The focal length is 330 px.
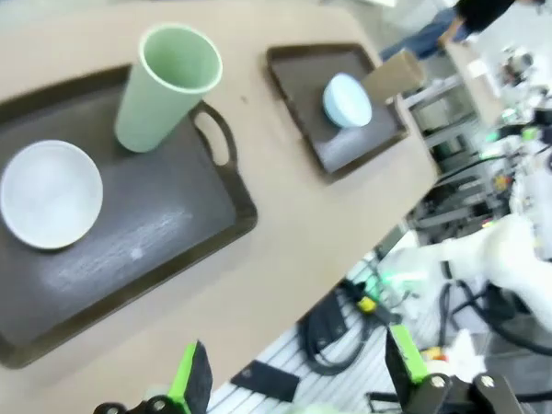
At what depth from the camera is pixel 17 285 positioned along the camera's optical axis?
270 mm

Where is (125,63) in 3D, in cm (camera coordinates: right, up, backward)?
(-21.6, 20.8, -41.8)

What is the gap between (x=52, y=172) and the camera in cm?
31.1

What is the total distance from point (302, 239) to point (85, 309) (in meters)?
0.394

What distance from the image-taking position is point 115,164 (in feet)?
1.272

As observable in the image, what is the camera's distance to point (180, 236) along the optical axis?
0.430 m

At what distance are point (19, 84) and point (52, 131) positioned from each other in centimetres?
8.4

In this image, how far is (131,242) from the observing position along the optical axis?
0.380m

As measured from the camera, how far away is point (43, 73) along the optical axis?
33.3 centimetres

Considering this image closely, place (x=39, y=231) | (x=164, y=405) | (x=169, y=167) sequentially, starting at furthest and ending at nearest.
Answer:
1. (x=169, y=167)
2. (x=39, y=231)
3. (x=164, y=405)

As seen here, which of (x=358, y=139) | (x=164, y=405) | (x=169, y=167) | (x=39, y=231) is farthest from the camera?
(x=358, y=139)

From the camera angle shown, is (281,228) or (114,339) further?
(281,228)

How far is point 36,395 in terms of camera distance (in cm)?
25.1

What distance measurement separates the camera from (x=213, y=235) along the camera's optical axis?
463mm

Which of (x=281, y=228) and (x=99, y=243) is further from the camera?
(x=281, y=228)

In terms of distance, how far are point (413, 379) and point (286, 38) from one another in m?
0.780

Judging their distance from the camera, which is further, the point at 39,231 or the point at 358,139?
the point at 358,139

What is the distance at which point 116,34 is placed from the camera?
423 millimetres

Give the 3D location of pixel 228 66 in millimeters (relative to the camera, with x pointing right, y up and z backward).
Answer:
(-85, 255, -566)

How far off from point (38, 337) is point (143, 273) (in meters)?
0.151

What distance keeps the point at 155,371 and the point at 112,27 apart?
49.8cm

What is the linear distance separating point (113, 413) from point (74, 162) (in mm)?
322

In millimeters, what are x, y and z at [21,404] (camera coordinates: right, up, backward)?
(-273, -208, -234)
